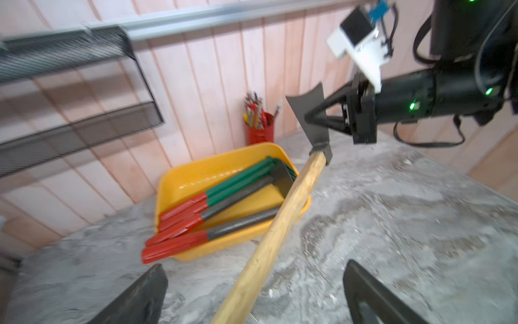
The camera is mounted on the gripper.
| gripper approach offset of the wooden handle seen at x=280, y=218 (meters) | 0.114 |
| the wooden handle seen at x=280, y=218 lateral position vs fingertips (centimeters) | 3.3 right |
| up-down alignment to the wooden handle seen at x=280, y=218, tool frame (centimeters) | 7.2 down |
